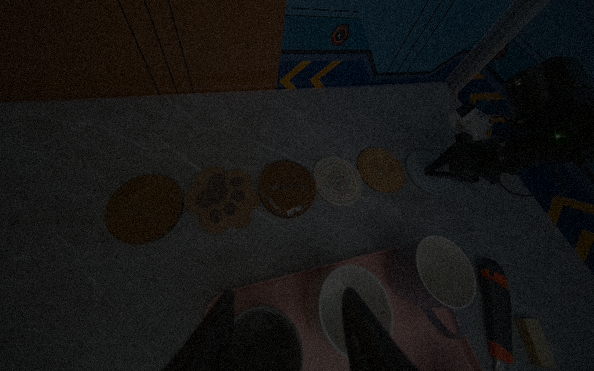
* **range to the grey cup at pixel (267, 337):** 29 cm
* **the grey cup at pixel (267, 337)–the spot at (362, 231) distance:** 22 cm
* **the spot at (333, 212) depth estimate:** 39 cm
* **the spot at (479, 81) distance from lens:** 63 cm
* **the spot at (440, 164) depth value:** 42 cm
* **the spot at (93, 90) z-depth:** 43 cm
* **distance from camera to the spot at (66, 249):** 30 cm
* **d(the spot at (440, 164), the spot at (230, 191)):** 42 cm
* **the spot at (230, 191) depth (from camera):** 37 cm
